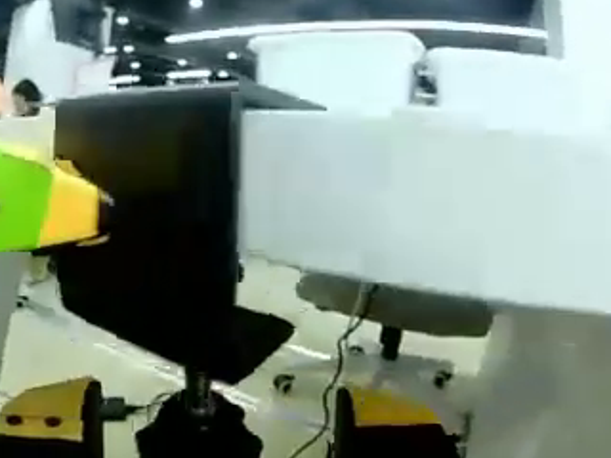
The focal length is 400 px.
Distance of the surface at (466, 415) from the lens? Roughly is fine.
108 centimeters.
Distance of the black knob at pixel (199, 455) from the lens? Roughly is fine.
10 centimeters.
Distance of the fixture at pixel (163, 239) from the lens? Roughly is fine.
7 centimeters.
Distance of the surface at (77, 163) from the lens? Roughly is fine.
7 centimeters.
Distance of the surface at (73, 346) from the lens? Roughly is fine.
122 centimeters.
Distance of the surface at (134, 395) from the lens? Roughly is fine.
104 centimeters.
